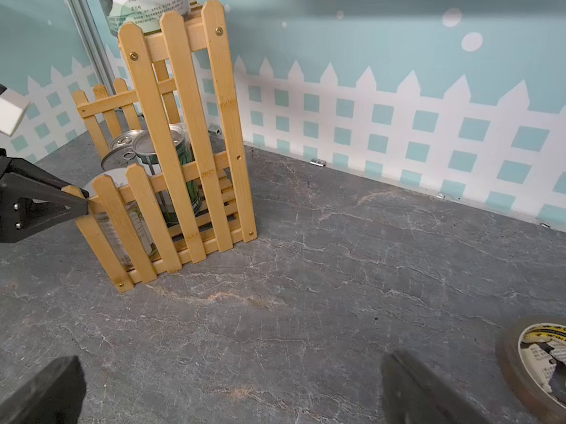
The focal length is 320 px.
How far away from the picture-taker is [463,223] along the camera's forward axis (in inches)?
19.56

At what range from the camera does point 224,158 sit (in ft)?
1.237

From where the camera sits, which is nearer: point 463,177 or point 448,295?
point 448,295

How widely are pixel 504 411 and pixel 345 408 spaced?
0.455ft

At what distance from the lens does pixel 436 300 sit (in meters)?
0.412

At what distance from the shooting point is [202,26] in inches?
10.93

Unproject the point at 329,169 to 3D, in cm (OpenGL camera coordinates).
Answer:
(7.7, 7.2, -59.2)

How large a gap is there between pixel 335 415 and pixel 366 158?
0.403 metres

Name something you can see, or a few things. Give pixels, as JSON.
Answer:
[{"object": "shelf", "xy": [176, 120]}]

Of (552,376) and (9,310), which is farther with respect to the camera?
(9,310)

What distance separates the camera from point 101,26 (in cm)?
71.3

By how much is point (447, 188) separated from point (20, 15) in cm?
90.9

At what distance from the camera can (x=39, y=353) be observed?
358mm

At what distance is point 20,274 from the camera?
440 millimetres

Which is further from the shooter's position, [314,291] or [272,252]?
[272,252]

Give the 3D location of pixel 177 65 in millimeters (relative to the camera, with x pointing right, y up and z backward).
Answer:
(-101, 130, -286)

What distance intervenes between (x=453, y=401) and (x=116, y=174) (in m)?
0.385

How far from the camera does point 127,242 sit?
0.375 m
